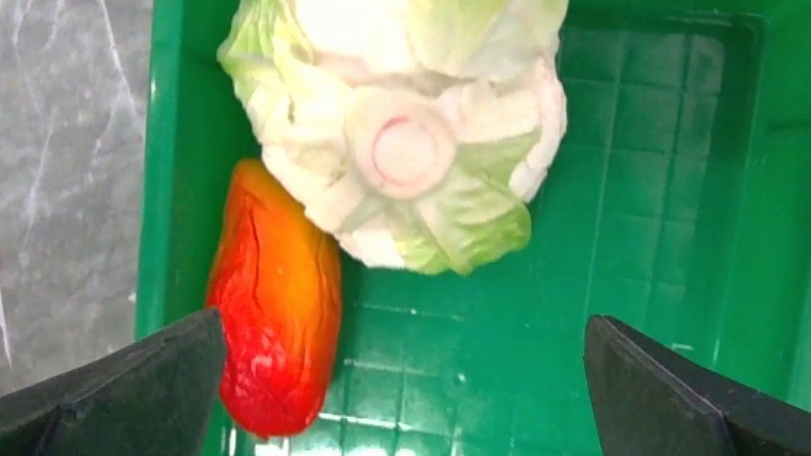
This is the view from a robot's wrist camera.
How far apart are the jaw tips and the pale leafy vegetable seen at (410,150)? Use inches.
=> Around 2.5 inches to the pale leafy vegetable seen at (410,150).
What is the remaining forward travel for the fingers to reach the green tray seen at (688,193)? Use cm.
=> 11.0 centimeters from the fingertips.
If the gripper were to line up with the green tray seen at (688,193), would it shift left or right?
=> Right, that's it.
